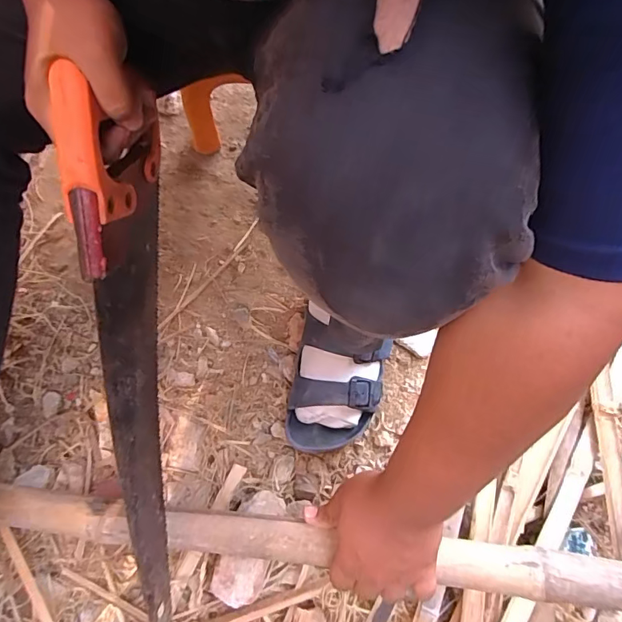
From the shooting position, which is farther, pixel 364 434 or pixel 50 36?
pixel 364 434

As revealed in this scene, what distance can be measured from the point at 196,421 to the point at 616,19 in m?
0.547

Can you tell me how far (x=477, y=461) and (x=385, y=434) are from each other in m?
0.305

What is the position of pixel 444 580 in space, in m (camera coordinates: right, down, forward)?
(0.127, 0.255, 0.437)

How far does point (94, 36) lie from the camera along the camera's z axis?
28.9 cm

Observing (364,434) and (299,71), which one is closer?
(299,71)

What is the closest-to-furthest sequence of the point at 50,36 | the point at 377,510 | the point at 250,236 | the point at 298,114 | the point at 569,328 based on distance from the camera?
the point at 298,114 → the point at 569,328 → the point at 50,36 → the point at 377,510 → the point at 250,236

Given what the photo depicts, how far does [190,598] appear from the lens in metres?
0.530

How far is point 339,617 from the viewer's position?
536mm

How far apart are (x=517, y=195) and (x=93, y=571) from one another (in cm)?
60.0

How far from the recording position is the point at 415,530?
367 millimetres

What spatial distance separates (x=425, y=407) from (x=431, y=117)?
8.55 inches

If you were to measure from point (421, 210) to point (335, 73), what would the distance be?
71 millimetres

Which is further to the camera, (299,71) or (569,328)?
(569,328)

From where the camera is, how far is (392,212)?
0.186 m

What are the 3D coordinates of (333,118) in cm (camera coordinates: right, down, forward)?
(1.0, -8.3, 19.0)

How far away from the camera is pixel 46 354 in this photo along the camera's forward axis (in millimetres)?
617

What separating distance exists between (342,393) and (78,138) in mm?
385

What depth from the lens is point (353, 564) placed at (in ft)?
1.364

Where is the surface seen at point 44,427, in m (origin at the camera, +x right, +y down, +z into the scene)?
(-0.344, 0.150, 0.588)

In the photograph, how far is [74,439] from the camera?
584 mm

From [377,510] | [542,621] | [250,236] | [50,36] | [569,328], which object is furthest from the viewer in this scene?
[250,236]

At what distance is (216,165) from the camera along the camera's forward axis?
71.7 cm
